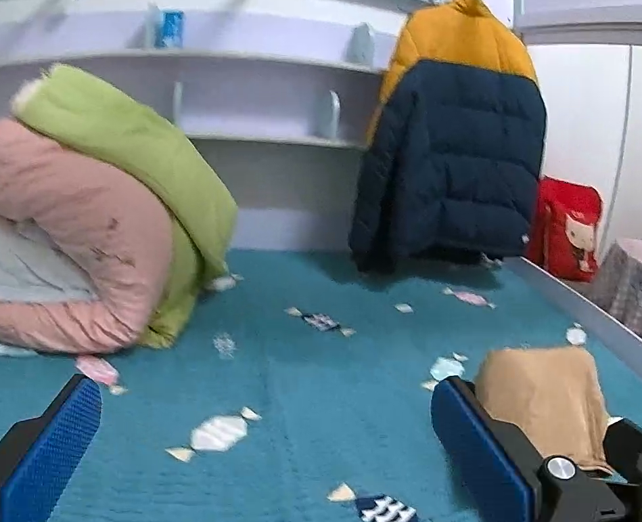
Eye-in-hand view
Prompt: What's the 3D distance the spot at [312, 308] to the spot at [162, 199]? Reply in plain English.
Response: In the real scene, the spot at [312, 308] and the spot at [162, 199] are separated by 46.3 cm, point to point.

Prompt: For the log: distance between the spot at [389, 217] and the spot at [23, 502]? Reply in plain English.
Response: As the crow flies, the spot at [389, 217] to the spot at [23, 502] is 107.1 cm.

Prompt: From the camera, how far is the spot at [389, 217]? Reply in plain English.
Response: Seen from the camera, the spot at [389, 217] lies at a depth of 108.9 cm.

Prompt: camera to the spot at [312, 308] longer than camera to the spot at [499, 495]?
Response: Yes

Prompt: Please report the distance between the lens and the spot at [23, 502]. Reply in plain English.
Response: The distance between the lens and the spot at [23, 502] is 5.9 cm.

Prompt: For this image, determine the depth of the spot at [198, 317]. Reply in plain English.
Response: Judging by eye, the spot at [198, 317] is 91.8 cm from the camera.

